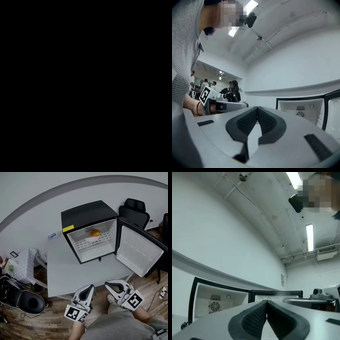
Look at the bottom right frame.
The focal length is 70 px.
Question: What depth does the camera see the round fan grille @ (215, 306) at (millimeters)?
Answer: 425

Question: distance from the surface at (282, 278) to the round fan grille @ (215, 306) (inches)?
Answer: 115.0

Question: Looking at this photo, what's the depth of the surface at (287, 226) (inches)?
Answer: 82.4

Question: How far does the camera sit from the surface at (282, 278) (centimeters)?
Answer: 280.0

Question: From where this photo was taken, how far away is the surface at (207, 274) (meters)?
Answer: 0.918

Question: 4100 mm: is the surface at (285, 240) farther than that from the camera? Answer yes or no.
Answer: no

